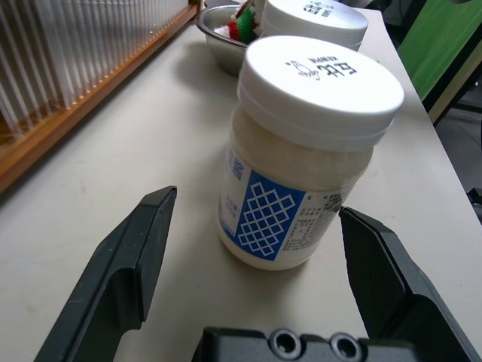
Input: Would the jar at (327, 20) need a longer hook than the squat white plastic bottle at (315, 108) to pull it in to the camera?
Output: Yes
Input: Of the jar at (327, 20) and the squat white plastic bottle at (315, 108), is the squat white plastic bottle at (315, 108) the one that isn't nearer the camera?
Output: No
Input: If you stood opposite the camera facing the lens, which side is the squat white plastic bottle at (315, 108) on, left or right?
Output: Left
